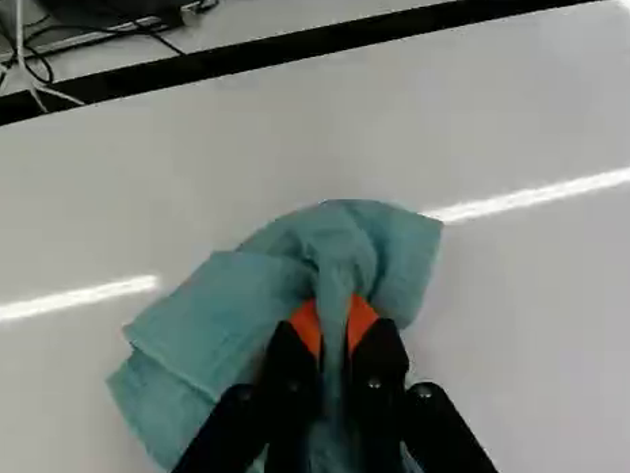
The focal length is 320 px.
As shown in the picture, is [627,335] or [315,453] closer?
[315,453]

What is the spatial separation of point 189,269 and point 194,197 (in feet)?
0.182

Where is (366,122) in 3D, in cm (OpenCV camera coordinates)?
(4.2, -9.2, 26.6)

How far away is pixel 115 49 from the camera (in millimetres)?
298

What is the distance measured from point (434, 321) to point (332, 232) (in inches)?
3.83

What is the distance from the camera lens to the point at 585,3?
0.320m

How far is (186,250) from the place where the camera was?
23.4 centimetres

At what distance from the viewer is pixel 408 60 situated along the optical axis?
0.941ft

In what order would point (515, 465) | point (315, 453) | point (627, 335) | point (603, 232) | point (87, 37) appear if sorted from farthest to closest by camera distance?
point (87, 37) > point (603, 232) > point (627, 335) > point (515, 465) > point (315, 453)

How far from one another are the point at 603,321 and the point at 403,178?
16.6 centimetres

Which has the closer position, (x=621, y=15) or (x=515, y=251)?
(x=515, y=251)

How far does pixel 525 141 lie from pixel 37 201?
378 millimetres

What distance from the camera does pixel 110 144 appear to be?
268mm

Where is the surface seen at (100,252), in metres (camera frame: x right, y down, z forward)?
(-0.151, 0.012, 0.235)

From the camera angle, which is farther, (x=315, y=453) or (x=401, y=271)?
(x=401, y=271)

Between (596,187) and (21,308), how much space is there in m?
0.421

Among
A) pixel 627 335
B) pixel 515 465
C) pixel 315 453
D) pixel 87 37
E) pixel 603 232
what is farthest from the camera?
pixel 87 37

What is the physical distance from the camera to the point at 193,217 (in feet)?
0.797

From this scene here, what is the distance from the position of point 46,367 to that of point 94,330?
35 millimetres

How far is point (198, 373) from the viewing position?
0.157m

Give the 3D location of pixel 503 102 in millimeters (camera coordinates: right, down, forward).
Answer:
(156, -111, 267)

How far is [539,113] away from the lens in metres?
0.262

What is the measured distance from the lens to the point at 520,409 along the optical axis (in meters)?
0.185
